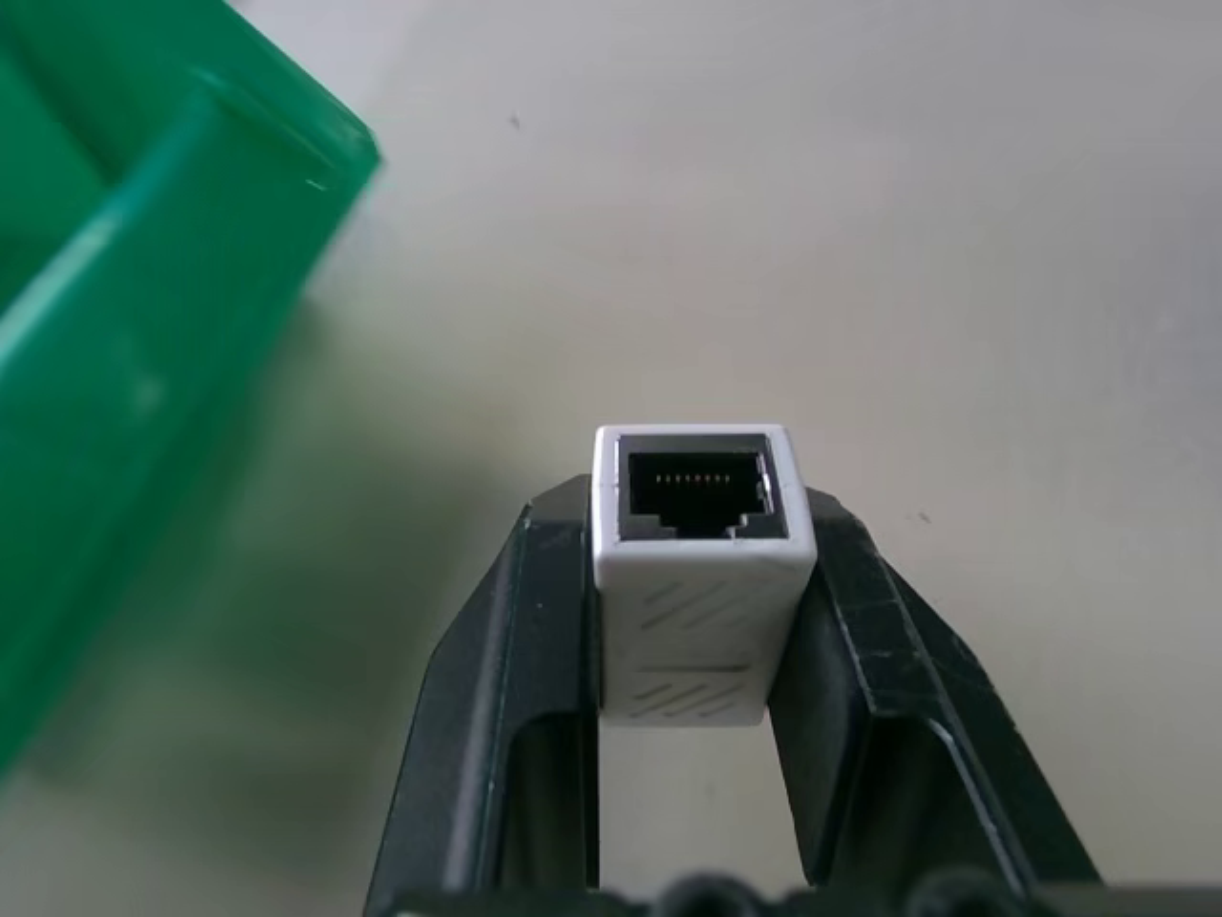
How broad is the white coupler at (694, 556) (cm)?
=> 2.0 centimeters
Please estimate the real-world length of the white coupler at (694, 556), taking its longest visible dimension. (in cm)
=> 3.3 centimeters
